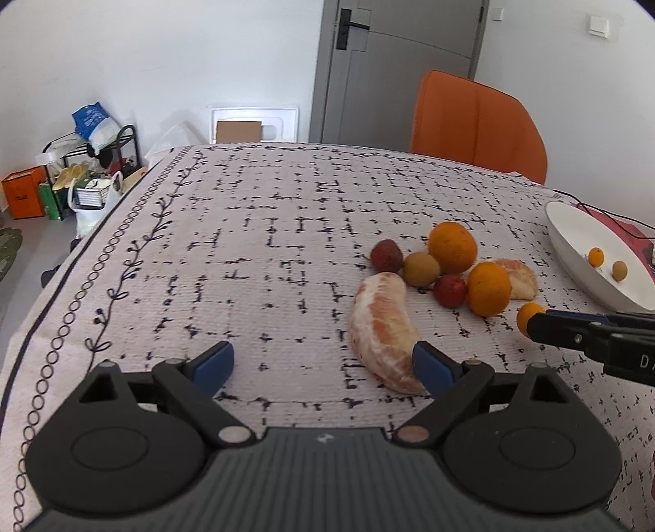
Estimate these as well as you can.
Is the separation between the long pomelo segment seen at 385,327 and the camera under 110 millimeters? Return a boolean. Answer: False
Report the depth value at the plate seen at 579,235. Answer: 31.1 centimeters.
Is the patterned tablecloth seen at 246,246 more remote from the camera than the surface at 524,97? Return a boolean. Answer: False
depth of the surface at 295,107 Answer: 143.0 centimeters.
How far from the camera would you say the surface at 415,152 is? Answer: 61.4 centimeters.
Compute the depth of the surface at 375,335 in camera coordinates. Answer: 16.0 centimeters.
